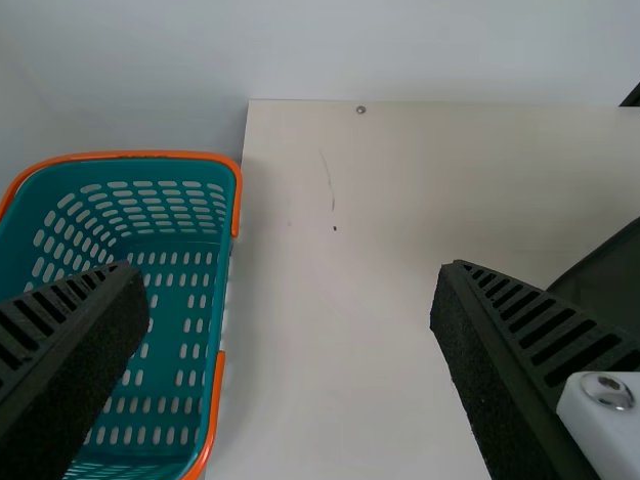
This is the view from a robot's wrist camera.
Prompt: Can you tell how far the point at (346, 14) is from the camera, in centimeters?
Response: 49.5 centimeters

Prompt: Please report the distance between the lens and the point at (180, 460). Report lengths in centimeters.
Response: 44.8 centimeters

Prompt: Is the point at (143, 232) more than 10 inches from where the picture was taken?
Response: Yes

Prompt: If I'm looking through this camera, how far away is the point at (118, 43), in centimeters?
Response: 53.1 centimeters

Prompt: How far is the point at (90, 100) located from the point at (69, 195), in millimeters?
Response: 209 millimeters

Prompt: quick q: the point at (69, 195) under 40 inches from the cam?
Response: Yes

